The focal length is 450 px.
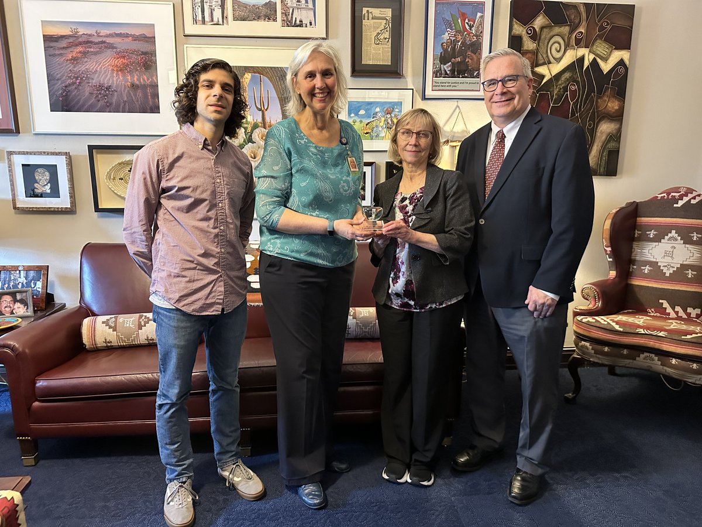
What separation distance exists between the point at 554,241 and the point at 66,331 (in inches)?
90.1

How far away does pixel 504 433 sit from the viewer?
212 centimetres

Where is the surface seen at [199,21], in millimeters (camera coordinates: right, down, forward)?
(-882, -1402, 2643)

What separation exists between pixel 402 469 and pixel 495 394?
0.52 metres

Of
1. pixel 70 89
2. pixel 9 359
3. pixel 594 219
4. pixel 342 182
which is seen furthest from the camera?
pixel 594 219

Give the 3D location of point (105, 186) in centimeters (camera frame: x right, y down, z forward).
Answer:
(-149, -47, 276)

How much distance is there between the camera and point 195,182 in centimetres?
156

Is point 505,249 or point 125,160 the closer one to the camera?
point 505,249

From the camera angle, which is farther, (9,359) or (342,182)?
(9,359)

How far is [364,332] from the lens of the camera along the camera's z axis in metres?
2.38

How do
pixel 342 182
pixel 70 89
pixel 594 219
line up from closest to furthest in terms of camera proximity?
pixel 342 182
pixel 70 89
pixel 594 219

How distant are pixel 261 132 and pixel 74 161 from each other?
1.14 metres

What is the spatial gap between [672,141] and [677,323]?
4.32 ft

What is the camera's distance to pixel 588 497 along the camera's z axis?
73.7 inches

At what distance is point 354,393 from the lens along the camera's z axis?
84.5 inches

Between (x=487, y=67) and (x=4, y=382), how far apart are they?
3.34 meters

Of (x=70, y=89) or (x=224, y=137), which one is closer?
(x=224, y=137)

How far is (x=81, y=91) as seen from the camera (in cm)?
265

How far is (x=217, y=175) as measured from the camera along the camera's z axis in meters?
1.60

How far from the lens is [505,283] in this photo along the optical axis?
70.4 inches

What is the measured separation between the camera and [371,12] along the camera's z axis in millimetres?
2715

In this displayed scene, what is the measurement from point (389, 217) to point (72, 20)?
2237 mm

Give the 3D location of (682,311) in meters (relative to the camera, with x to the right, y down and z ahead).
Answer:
(1.99, 0.29, 2.73)
